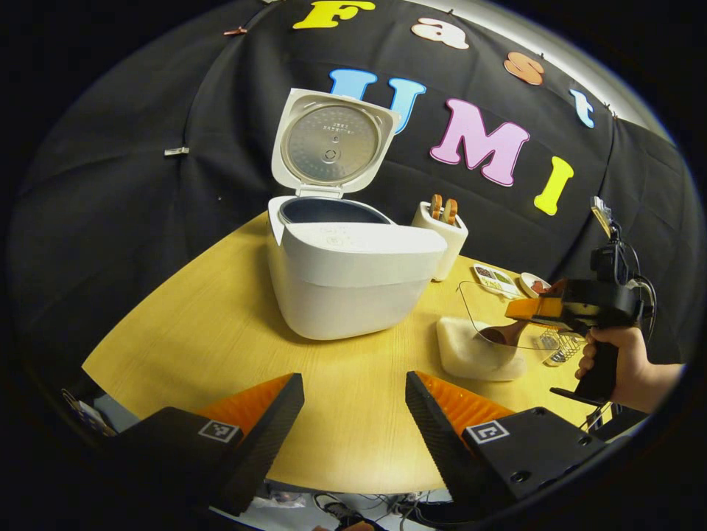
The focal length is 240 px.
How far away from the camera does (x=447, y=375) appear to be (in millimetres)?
324

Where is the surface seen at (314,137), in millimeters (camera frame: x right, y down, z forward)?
(-75, -280, 389)

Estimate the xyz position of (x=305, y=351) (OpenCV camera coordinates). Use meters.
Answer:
(-0.069, 0.142, 0.318)

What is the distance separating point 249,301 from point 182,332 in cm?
13.7

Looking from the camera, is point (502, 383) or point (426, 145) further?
point (426, 145)

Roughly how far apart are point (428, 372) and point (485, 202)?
0.737m

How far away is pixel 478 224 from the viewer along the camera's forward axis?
0.805 m

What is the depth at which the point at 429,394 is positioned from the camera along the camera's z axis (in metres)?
0.108

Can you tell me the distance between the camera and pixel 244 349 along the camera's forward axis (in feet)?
0.951

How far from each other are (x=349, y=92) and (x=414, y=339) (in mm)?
828

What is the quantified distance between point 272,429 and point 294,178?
464 mm

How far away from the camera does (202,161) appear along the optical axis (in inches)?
26.16

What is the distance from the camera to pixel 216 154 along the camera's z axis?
2.188 feet

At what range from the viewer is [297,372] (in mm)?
282

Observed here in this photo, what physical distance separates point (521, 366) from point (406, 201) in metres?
0.673

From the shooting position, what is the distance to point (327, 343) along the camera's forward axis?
343 millimetres

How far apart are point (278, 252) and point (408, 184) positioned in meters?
0.620

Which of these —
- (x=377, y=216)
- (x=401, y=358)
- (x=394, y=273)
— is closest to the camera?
(x=394, y=273)

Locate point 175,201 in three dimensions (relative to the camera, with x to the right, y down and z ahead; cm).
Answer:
(-68.0, -28.2, 68.2)

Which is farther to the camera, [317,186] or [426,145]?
[426,145]

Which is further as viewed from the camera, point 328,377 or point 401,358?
point 401,358

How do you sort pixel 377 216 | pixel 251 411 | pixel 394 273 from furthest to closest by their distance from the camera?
pixel 377 216
pixel 394 273
pixel 251 411

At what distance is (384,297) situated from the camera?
11.81 inches
